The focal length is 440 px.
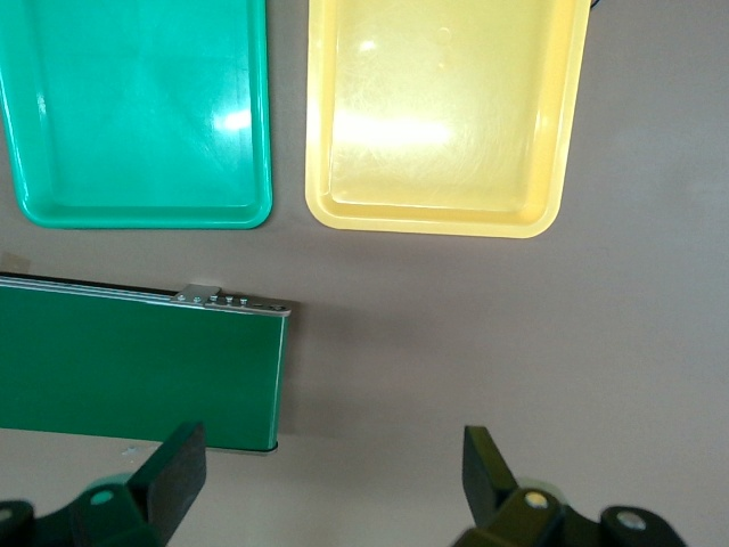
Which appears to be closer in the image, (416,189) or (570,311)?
(416,189)

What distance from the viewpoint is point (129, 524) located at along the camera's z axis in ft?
0.314

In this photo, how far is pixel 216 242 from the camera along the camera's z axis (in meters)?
0.478

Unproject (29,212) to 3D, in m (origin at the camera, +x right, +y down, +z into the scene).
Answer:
(-0.340, -0.063, 0.439)

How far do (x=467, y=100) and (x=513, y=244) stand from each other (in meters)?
0.162

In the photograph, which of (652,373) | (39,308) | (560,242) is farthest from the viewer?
(652,373)

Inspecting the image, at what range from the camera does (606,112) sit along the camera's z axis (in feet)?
1.523

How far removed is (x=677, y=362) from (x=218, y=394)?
53.8cm

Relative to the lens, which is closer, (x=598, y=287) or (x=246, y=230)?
(x=246, y=230)

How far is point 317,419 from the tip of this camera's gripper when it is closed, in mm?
387

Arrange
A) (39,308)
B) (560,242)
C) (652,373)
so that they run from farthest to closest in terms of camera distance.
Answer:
(652,373), (560,242), (39,308)

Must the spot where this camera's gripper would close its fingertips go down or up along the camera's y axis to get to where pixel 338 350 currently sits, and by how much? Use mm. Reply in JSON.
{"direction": "down", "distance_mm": 27}

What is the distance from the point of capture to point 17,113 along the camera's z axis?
0.423 m

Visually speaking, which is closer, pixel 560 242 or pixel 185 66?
pixel 185 66

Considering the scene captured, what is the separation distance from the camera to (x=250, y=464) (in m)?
0.540

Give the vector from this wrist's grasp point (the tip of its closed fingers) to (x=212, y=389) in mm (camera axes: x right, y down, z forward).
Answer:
(-146, 55, 280)

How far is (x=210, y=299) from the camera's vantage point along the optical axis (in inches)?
17.32

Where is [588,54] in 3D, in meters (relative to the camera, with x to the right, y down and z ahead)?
(0.228, -0.228, 0.450)

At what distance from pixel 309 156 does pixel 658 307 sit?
0.439m

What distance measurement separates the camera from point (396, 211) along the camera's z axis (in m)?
0.471

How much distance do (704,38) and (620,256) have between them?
236 mm

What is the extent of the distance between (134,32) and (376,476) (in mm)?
560

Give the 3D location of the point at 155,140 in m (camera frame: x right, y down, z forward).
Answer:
(-0.219, -0.139, 0.452)

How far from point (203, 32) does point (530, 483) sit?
0.643 meters

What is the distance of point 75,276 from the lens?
1.575 ft

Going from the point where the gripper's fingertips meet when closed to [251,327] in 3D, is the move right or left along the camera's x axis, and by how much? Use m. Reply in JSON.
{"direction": "left", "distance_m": 0.103}

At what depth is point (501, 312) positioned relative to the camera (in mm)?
509
